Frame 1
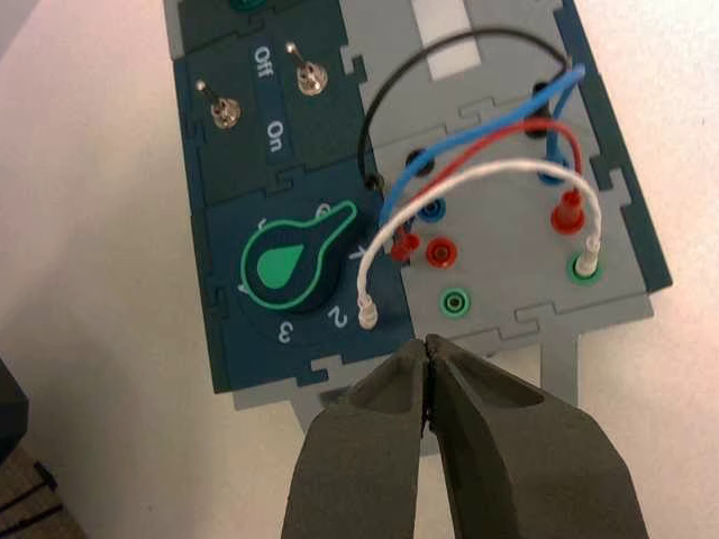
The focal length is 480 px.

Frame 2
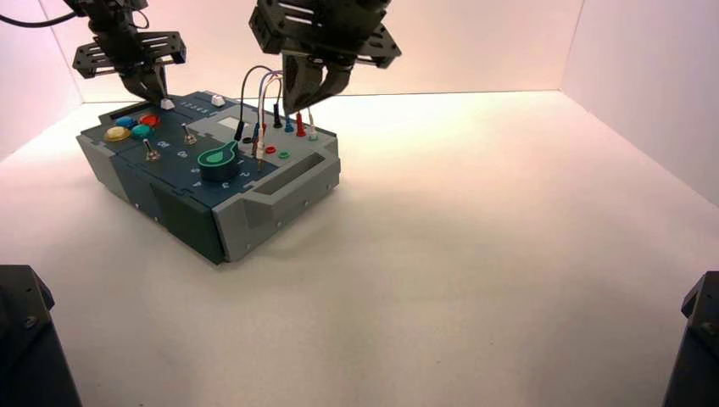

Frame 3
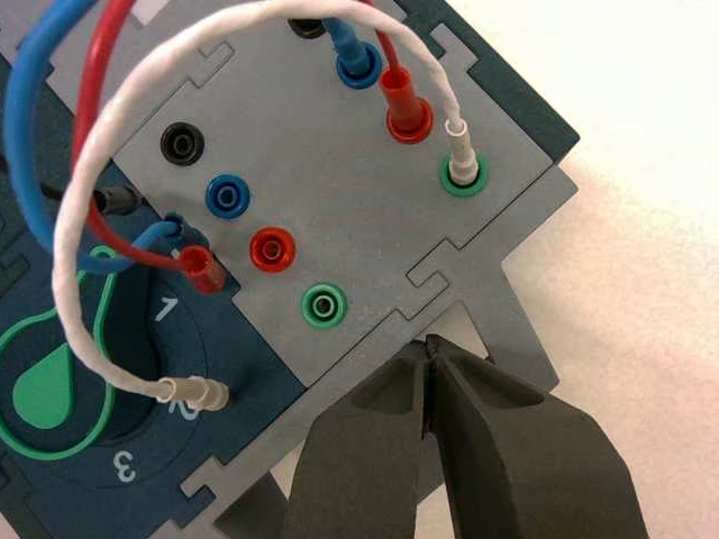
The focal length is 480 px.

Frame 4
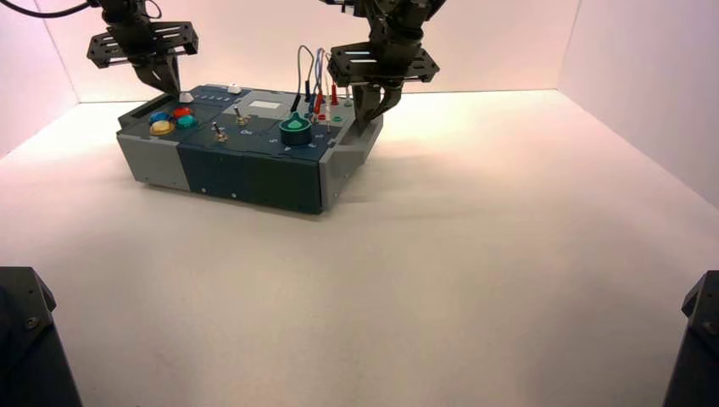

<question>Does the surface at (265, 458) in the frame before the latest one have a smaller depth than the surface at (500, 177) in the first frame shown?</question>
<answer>yes</answer>
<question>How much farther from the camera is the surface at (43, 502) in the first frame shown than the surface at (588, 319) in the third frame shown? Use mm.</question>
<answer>188 millimetres</answer>
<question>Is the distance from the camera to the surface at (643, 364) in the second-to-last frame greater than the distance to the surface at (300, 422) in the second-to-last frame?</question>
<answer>yes</answer>
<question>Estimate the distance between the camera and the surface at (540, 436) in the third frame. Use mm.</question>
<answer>76 millimetres</answer>
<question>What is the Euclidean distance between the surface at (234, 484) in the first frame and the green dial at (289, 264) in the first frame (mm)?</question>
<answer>187 millimetres</answer>
